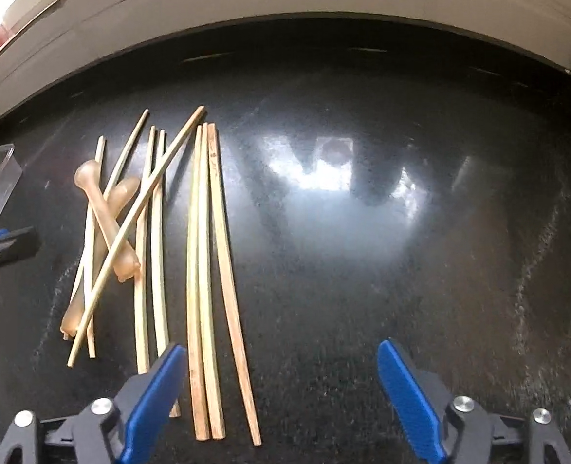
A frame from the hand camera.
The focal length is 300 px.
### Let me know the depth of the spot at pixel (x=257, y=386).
around 14.8 cm

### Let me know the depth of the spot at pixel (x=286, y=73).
around 26.8 cm

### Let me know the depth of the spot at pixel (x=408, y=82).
around 24.1 cm

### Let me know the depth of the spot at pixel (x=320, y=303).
around 16.4 cm

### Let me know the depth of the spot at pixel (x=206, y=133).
around 23.7 cm

